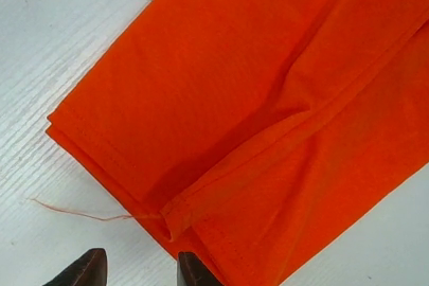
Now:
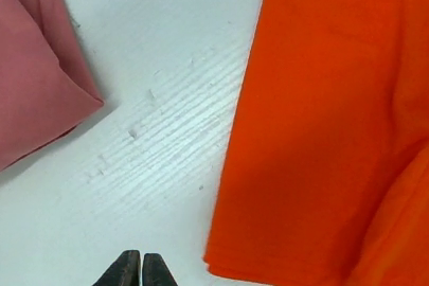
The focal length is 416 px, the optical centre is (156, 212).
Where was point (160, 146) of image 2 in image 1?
[4, 101]
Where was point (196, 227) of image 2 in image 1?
[60, 186]
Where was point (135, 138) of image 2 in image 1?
out of view
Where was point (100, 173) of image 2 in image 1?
out of view
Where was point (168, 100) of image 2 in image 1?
[6, 47]
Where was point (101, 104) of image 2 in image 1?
out of view
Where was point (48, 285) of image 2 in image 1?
out of view
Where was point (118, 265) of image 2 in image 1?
on the gripper
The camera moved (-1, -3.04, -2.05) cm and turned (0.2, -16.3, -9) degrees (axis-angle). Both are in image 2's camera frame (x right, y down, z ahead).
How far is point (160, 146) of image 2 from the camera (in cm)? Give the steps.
Same point in image 1: (4, 101)
Lens distortion: small
Without the rotation = (4, 101) rotated by (-0.2, 16.3, 9) degrees = (146, 96)
Shift in y = 96 - 146 = -50 px
Pixels from centre = 96 - 212 = -116 px
Depth = (focal length * move down - pixels from centre * move ahead) / shift = (416 * (-3.04) - (-116) * (-2.05)) / (-50) = (-1264.64 - 237.8) / (-50) = -1502.44 / (-50) = 30.0 cm
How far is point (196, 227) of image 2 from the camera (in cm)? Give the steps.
Same point in image 1: (60, 186)
Lens distortion: small
Without the rotation = (60, 186) rotated by (-0.2, 16.3, 9) degrees = (185, 183)
Shift in y = 183 - 227 = -44 px
Pixels from centre = 183 - 212 = -29 px
Depth = (focal length * move down - pixels from centre * move ahead) / shift = (416 * (-3.04) - (-29) * (-2.05)) / (-44) = (-1264.64 - 59.45) / (-44) = -1324.09 / (-44) = 30.1 cm
